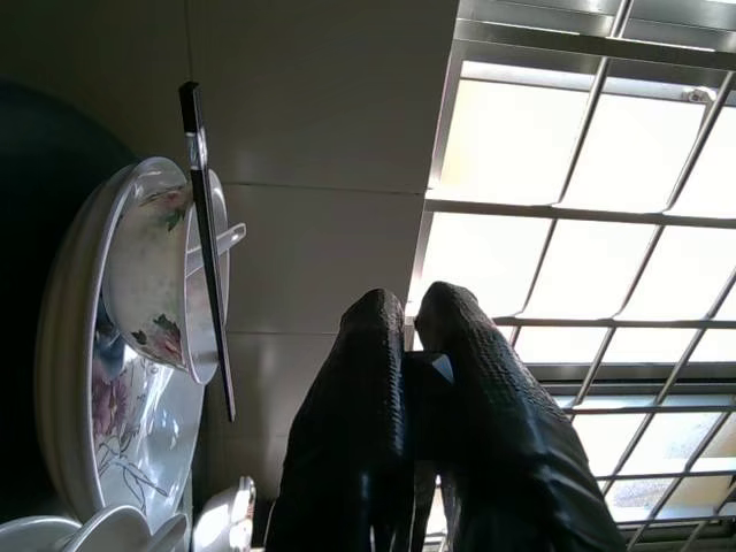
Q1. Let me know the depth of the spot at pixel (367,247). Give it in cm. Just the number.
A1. 54.1

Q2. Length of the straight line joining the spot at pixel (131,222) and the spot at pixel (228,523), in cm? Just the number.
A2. 45.4

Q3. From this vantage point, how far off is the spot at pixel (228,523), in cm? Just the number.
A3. 55.1

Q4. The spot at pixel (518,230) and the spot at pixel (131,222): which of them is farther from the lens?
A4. spot at pixel (518,230)

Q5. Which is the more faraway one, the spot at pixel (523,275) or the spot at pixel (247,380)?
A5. spot at pixel (523,275)

